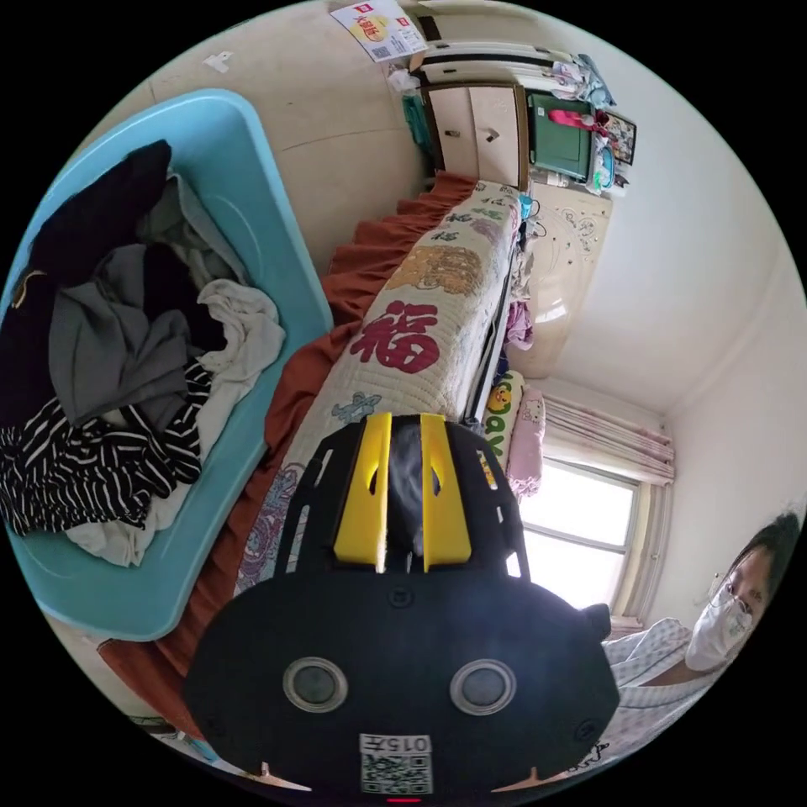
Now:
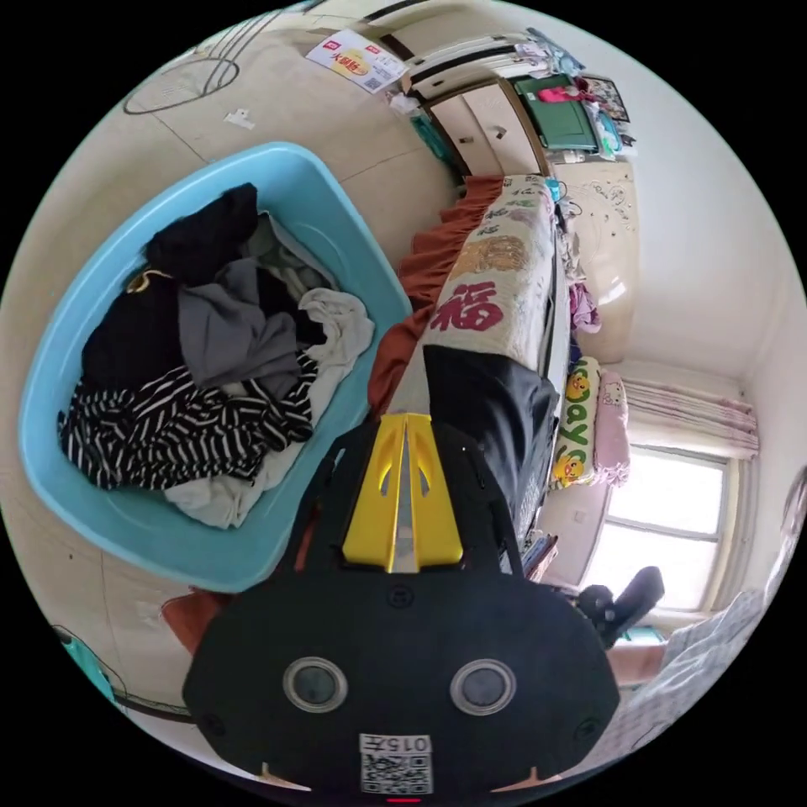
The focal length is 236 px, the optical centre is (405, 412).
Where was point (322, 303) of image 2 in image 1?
[225, 298]
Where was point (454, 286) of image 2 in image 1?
[389, 299]
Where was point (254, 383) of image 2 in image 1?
[133, 410]
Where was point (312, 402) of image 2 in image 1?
[201, 431]
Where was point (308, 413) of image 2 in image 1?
[195, 446]
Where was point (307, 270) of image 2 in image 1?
[212, 255]
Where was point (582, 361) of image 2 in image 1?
[508, 374]
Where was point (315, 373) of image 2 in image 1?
[207, 391]
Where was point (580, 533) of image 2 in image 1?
hidden
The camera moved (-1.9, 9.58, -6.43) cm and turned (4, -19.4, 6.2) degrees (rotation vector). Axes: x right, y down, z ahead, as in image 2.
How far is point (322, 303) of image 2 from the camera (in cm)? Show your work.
In image 1: (225, 298)
Lens distortion: too large to triangulate
Depth by eye ≈ 45.2 cm
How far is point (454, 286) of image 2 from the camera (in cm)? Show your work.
In image 1: (389, 299)
Lens distortion: too large to triangulate
Depth by eye ≈ 45.9 cm
